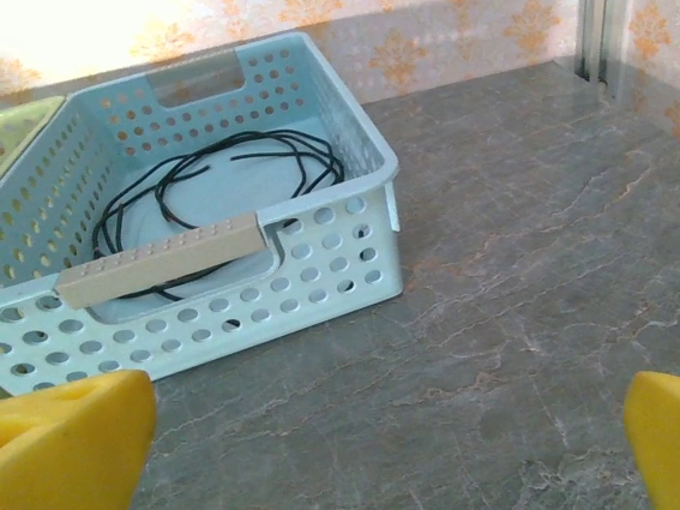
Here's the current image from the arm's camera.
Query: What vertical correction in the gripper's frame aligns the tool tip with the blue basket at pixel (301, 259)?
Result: Down by 3.8 cm
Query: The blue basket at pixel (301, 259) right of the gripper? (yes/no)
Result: No
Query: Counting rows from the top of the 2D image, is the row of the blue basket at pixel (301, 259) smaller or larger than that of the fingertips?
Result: Smaller
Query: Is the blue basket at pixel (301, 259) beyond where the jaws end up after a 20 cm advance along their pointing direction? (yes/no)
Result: No
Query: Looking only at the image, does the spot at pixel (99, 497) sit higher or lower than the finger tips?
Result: Lower
